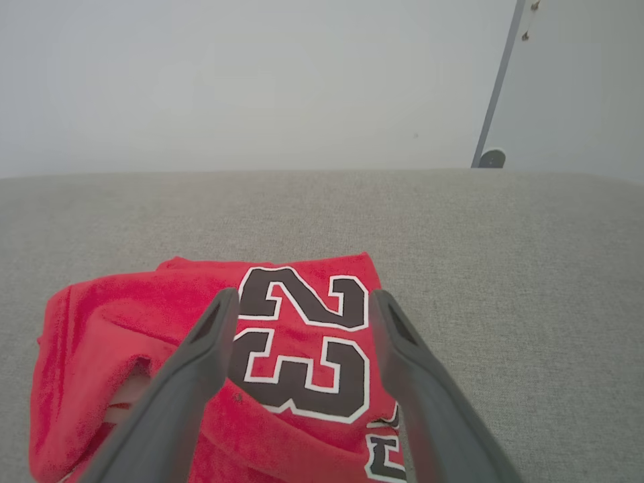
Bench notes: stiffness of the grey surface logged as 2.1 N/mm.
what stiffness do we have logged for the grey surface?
The grey surface's stiffness is logged as 2.1 N/mm.
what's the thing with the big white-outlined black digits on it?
a red garment, looks like a jersey
Report the depth value at point <304, 339>.
~18.5 cm.
Which has more distance from the camera: point <602, 24> or the garment near <92, 335>?
Point <602, 24>.
Roughly how far is point <602, 24> from the garment near <92, 335> in the actual scene?
~66.7 cm.
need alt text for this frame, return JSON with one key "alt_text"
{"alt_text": "Two gripper fingers over a crumpled red garment with black and white lettering on a grey surface"}
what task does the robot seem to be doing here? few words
handling a garment, maybe picking or folding
Estimate the real-world distance between point <276, 433> and point <470, 280>.
~18.8 cm.
